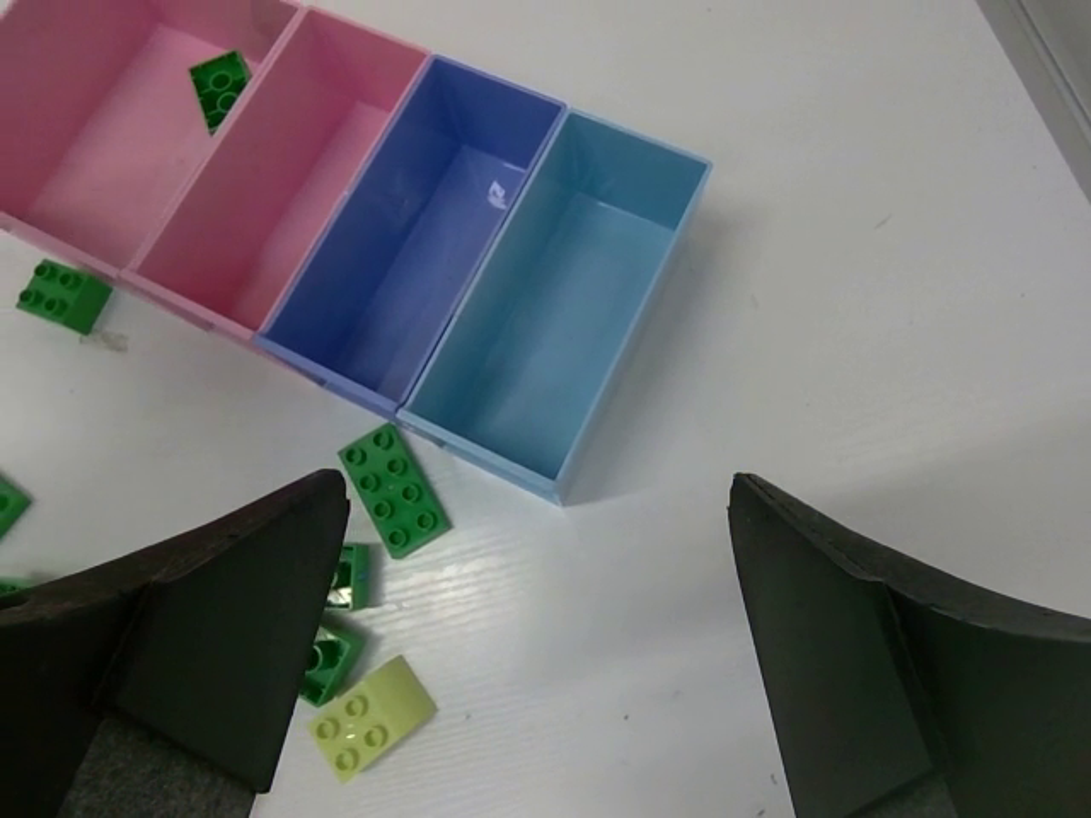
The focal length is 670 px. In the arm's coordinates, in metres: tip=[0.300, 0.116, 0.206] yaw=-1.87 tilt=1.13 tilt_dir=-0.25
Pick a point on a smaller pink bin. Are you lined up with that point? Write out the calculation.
Smaller pink bin: at (275, 161)
Where the gripper would land if it went straight down: (588, 541)
Offset right in the picture ≈ -0.166 m
Offset up in the picture ≈ 0.197 m
Picture right, in the arm's axes = (cos(yaw), sin(yaw)) = (cos(-1.87), sin(-1.87)) = (-0.295, -0.956)
Picture up, in the arm's axes = (-sin(yaw), cos(yaw)) = (0.956, -0.295)
Move = offset right · picture right + offset up · picture up = -0.166 · (-0.295, -0.956) + 0.197 · (0.956, -0.295) = (0.237, 0.101) m
New position = tip + move = (0.300, 0.116) + (0.237, 0.101) = (0.537, 0.217) m
Length of the move = √(0.237² + 0.101²) = 0.258 m
Lined up (within 0.02 m)? 0.258 ≥ 0.02, so no
